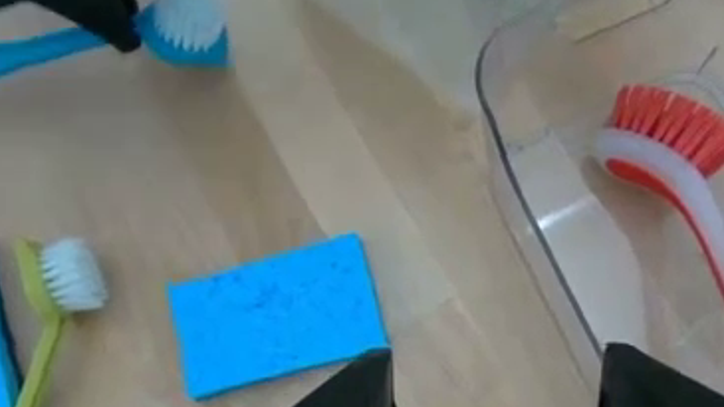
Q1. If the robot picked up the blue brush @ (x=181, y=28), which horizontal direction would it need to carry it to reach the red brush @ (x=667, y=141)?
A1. right

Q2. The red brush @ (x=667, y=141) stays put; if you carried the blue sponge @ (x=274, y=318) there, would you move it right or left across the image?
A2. right

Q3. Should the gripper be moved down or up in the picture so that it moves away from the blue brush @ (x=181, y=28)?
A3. down

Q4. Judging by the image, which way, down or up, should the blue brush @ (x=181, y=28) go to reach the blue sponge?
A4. down

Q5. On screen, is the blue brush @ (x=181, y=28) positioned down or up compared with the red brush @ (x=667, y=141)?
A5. up

